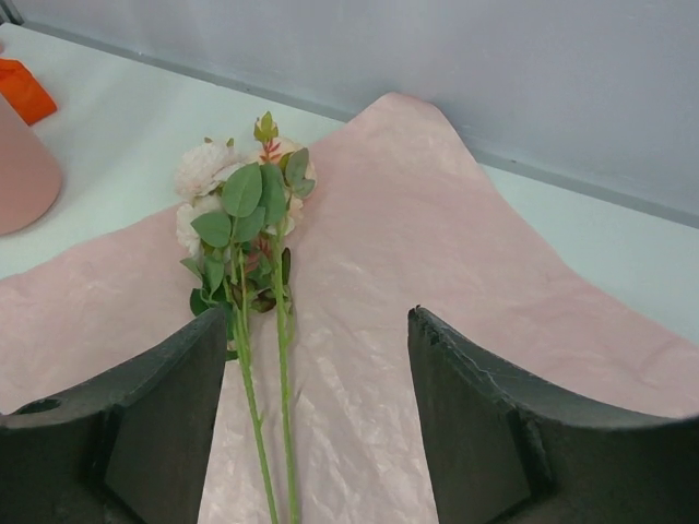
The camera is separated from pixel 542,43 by 0.457 m.
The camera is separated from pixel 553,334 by 0.439 m.
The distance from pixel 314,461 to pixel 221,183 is 0.255 m.
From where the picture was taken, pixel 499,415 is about 0.075 m away.
